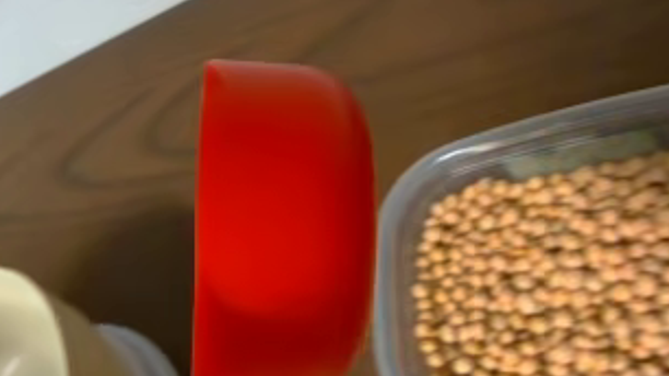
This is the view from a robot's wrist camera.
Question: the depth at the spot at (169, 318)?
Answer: 41.3 cm

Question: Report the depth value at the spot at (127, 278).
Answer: 44.1 cm

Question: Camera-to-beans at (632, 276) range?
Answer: 25.7 cm

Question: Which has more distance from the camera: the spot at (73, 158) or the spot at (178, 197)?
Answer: the spot at (73, 158)

